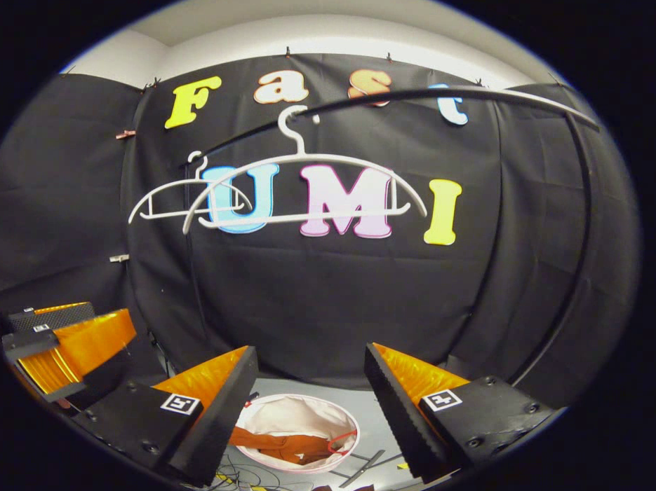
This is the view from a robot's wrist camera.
- What depth would a depth sensor at the camera report for pixel (158, 335)?
[A] 169 centimetres [B] 342 centimetres [C] 692 centimetres [D] 83 centimetres
- [D] 83 centimetres
- Taking 40 centimetres as the threshold, is pixel (302, 259) beyond it from the camera?
[A] No [B] Yes
- [B] Yes
- What's the as-the-crow-flies distance from pixel (302, 259) to pixel (254, 260)?
[A] 32 centimetres [B] 12 centimetres [C] 8 centimetres [D] 20 centimetres
- [D] 20 centimetres
- Find the depth of pixel (221, 240).
[A] 144 centimetres [B] 51 centimetres [C] 85 centimetres [D] 30 centimetres
- [C] 85 centimetres
- Is the camera closer to pixel (141, 219) than to pixel (467, 333)?
[A] Yes [B] No
- [A] Yes
- distance from camera to pixel (254, 260)?
[A] 440 centimetres [B] 88 centimetres [C] 257 centimetres [D] 150 centimetres
- [B] 88 centimetres
